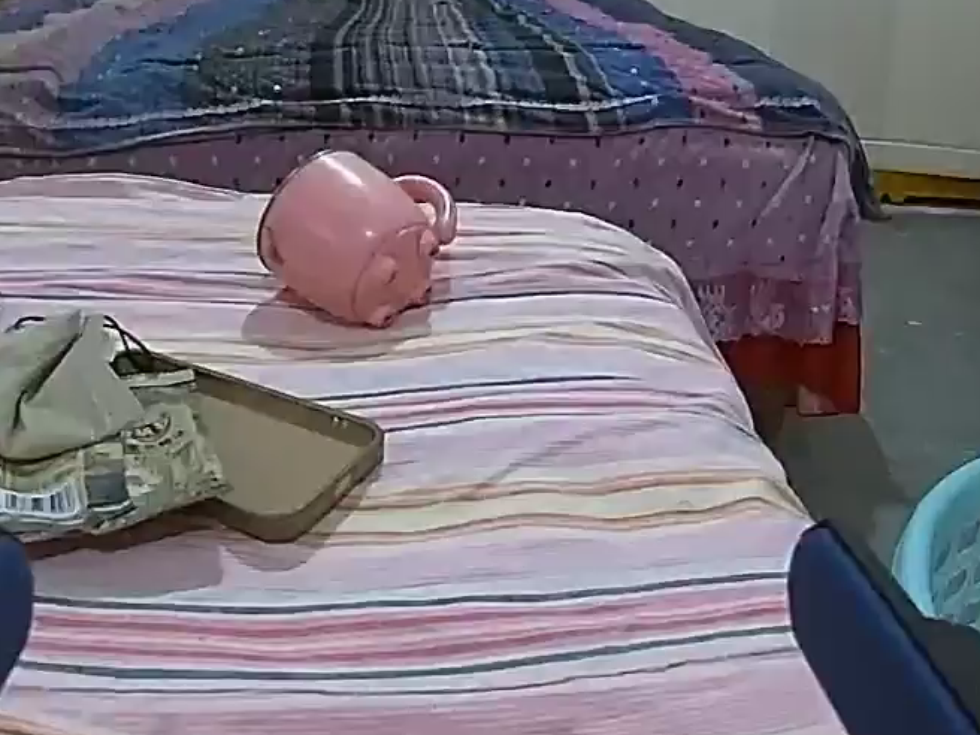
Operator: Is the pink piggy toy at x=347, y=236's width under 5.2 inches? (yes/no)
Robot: yes
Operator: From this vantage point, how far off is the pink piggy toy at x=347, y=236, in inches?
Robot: About 17.7 inches from the camera.
